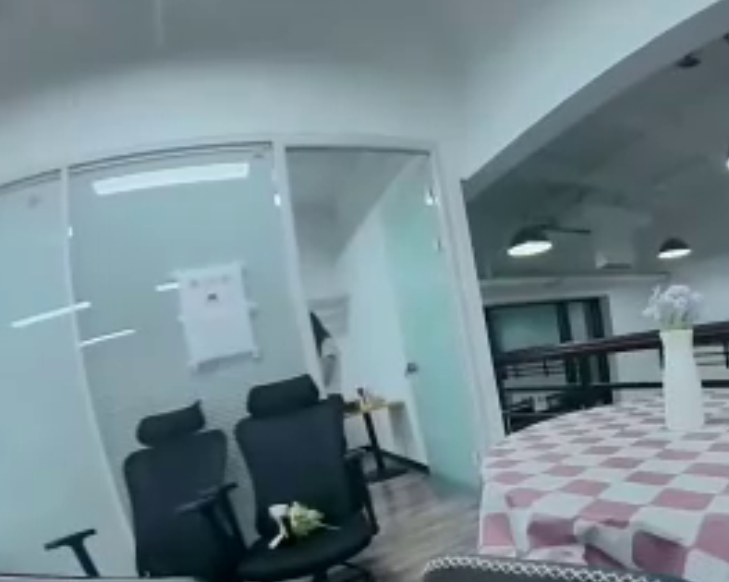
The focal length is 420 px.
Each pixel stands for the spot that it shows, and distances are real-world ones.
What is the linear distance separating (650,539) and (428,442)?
2.938 meters

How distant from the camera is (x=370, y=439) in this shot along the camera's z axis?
4.171 metres

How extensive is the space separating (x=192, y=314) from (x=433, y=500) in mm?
2013

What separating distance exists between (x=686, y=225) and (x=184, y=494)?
6.819 metres

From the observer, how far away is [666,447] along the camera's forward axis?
0.635 metres

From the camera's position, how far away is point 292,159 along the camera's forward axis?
264.2cm

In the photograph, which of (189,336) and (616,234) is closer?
(189,336)

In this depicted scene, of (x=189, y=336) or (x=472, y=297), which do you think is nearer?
(x=189, y=336)

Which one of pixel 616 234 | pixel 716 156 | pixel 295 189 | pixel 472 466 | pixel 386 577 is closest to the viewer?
pixel 386 577

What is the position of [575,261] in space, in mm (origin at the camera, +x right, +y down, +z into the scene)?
(2863, -545, 5536)

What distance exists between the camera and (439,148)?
2776mm

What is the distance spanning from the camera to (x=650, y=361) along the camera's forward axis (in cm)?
655.4

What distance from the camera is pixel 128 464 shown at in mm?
1799

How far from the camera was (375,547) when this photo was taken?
2217 millimetres

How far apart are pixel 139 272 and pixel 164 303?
195mm

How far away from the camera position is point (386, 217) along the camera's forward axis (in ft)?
11.481

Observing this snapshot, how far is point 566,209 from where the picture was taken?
5648 millimetres

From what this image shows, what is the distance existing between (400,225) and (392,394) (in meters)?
1.534

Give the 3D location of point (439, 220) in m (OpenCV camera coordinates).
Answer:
(0.445, -0.448, 2.697)

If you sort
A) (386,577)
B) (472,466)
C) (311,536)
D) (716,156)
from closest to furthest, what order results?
(311,536) < (386,577) < (472,466) < (716,156)

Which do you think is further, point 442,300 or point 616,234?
point 616,234

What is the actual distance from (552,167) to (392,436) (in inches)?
149.75

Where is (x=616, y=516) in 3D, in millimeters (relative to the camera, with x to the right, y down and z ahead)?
(326, 291, 429)
